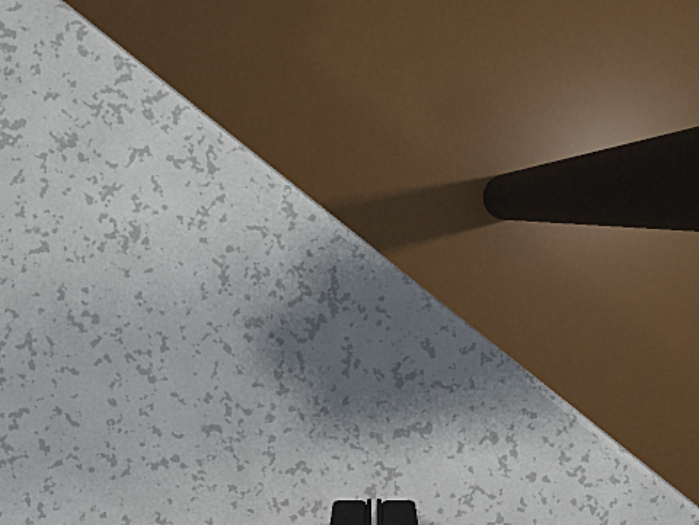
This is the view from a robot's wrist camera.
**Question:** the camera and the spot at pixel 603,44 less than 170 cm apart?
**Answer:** yes

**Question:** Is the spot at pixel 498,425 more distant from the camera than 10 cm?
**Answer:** yes

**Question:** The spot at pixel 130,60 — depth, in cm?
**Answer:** about 16.6 cm

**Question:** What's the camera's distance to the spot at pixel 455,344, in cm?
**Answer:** about 17.2 cm

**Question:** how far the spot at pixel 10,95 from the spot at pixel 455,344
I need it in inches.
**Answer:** about 5.9 in

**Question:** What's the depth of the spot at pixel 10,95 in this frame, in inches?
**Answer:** about 6.5 in

